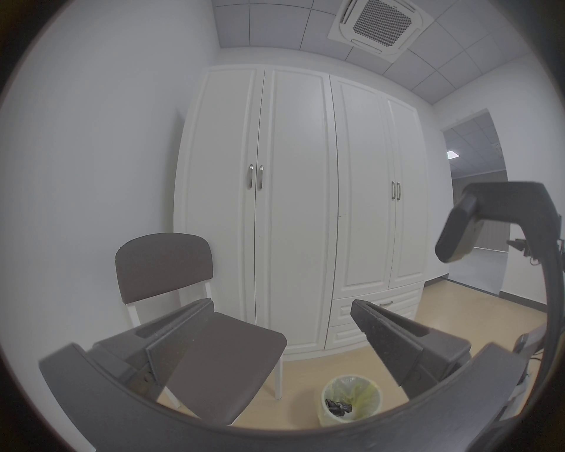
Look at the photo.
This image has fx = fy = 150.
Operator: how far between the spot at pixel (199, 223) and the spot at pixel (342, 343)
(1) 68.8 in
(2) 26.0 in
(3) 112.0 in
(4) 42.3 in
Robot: 4
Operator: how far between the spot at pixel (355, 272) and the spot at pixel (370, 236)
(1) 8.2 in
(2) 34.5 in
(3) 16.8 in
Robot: 1
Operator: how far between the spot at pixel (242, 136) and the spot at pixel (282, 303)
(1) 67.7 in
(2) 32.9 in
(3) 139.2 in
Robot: 2
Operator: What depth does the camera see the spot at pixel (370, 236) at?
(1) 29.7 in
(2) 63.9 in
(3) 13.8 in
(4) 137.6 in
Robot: 1
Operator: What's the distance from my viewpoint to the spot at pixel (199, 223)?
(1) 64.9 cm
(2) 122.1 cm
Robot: 1
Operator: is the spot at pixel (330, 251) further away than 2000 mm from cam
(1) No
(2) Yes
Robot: 1
